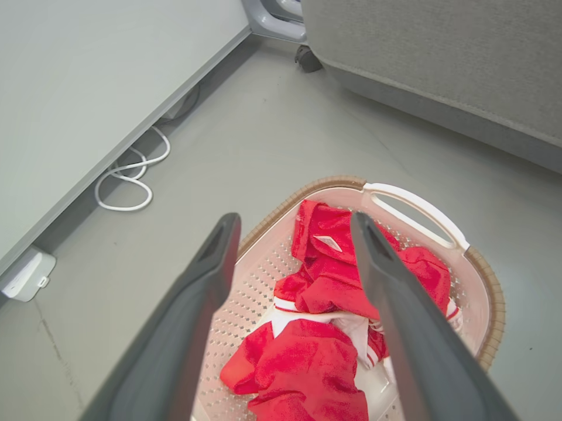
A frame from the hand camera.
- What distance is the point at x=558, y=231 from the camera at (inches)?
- 14.0 in, roughly.
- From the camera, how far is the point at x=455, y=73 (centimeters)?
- The camera is 31.8 cm from the point at x=455, y=73.
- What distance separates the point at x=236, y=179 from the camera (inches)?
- The camera is 21.9 in from the point at x=236, y=179.
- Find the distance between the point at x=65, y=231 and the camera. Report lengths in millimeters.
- 619 mm.
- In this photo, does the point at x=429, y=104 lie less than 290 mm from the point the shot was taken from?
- no
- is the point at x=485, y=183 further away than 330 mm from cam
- yes
